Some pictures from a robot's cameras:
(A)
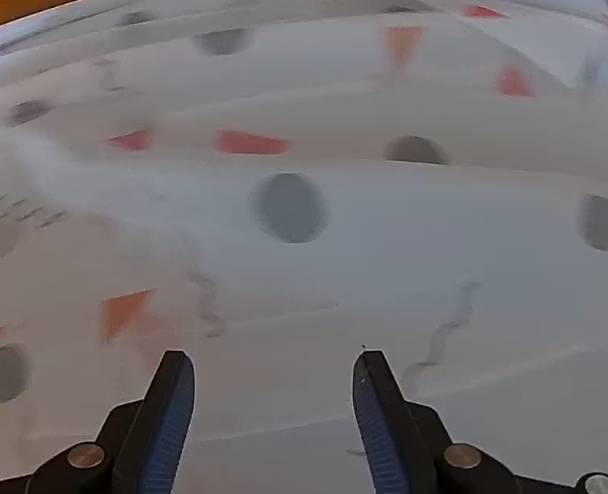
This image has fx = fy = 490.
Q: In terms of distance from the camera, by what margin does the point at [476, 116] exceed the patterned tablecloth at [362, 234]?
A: 2.3 in
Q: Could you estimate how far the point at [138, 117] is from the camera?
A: 10.4 in
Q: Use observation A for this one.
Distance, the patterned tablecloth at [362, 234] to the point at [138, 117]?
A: 6.1 in
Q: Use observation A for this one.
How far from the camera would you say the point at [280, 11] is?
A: 12.7 in
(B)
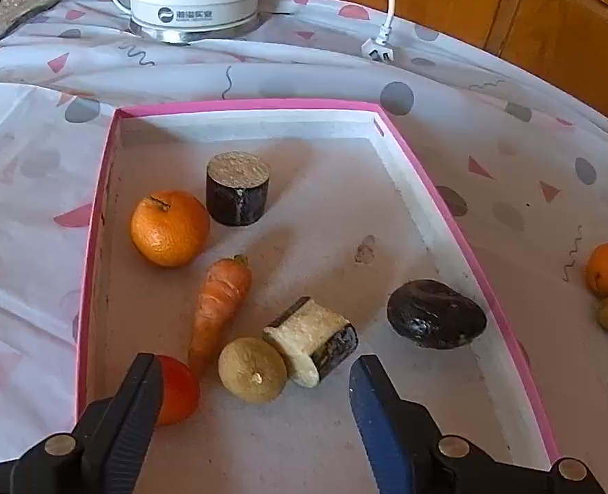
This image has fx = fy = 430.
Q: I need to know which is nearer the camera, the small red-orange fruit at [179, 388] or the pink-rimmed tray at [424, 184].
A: the small red-orange fruit
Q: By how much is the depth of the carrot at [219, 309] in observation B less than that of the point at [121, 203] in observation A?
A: 2.1 in
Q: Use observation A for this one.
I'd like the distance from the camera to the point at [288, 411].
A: 7.4 in
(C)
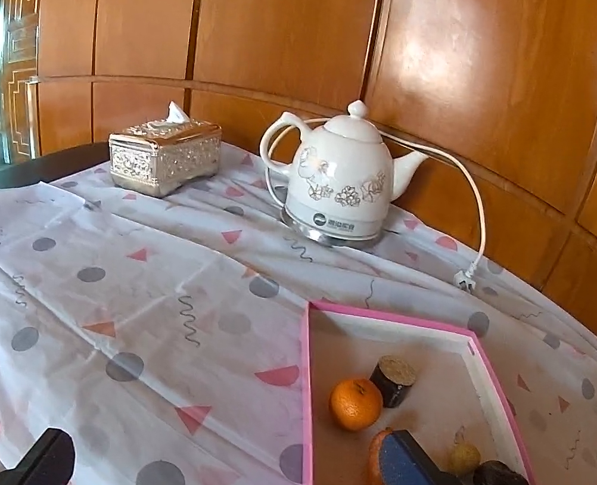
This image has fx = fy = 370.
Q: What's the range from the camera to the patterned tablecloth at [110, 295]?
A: 12.7 in
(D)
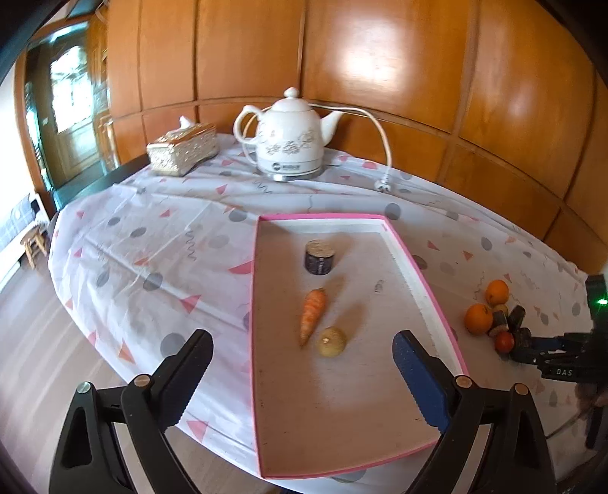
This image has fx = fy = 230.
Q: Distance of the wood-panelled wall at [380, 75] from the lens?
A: 14.8 in
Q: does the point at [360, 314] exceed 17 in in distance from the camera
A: no
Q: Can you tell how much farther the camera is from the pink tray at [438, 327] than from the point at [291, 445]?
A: 2.7 in
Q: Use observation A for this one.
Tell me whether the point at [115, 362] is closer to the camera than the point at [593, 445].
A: no
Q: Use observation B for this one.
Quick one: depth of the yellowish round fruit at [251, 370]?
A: 6.3 in
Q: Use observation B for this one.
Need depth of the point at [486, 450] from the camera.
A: 6.9 in
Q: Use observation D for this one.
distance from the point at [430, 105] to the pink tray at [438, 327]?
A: 18.7 in
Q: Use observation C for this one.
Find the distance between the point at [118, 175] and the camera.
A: 22.0 in
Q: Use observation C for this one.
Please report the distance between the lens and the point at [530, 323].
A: 18.4 in
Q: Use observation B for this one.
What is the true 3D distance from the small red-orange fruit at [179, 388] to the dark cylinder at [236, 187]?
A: 4.3 in
